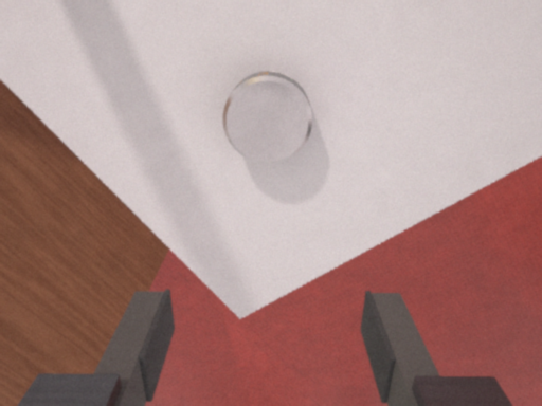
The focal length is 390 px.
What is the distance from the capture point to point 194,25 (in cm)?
36.0

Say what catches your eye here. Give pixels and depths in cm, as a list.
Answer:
- can (268, 117): 36.1 cm

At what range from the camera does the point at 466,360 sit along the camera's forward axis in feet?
5.01

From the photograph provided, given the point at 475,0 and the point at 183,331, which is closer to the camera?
the point at 475,0

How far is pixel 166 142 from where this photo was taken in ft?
1.35

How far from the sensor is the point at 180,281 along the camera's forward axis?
4.614 ft

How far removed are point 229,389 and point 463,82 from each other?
1.63 m

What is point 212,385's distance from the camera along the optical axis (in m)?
1.66

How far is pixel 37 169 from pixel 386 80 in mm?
719

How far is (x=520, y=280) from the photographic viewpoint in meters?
1.34

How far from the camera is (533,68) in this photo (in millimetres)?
365

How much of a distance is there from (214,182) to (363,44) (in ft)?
0.68

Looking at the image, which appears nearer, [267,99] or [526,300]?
[267,99]

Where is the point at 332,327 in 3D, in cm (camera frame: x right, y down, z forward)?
(23.6, 47.4, 147.7)

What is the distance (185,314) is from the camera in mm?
1478

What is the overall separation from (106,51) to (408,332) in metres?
0.38

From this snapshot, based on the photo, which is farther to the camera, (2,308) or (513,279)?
(513,279)

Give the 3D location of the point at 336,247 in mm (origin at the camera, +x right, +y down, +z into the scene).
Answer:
(78, 54, 466)
